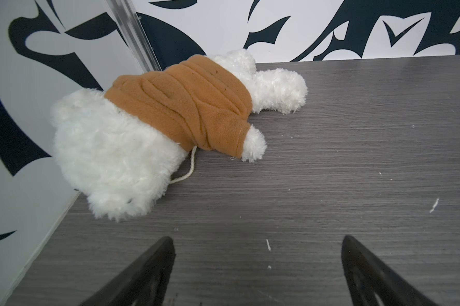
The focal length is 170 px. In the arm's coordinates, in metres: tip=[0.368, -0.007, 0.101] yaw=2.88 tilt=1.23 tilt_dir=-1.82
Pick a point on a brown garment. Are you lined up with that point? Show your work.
Brown garment: at (161, 121)
Going straight down, the gripper lands at: (258, 278)
Offset right in the image ≈ -0.094 m
Offset up in the image ≈ 0.115 m
Image right, in the arm's axes = (cos(yaw), sin(yaw)) = (cos(2.88), sin(2.88)) = (-0.966, 0.259)
Image up, in the arm's axes = (-sin(yaw), cos(yaw)) = (-0.259, -0.966)
Move = offset right · image right + offset up · image up = -0.094 · (-0.966, 0.259) + 0.115 · (-0.259, -0.966) = (0.061, -0.135) m
Goal = tip + move = (0.368, -0.007) + (0.061, -0.135) = (0.429, -0.142) m
Length of the move = √(0.061² + (-0.135)²) = 0.148 m
Lined up (within 0.02 m)? 0.148 ≥ 0.02, so no
